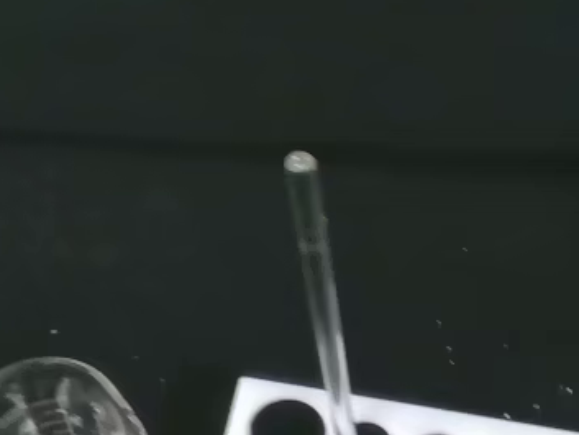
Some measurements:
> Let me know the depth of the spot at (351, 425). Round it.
Roughly 36 cm.
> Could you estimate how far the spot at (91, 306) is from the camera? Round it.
About 53 cm from the camera.
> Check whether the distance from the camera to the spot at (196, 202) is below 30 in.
Yes
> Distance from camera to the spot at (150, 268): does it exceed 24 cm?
Yes
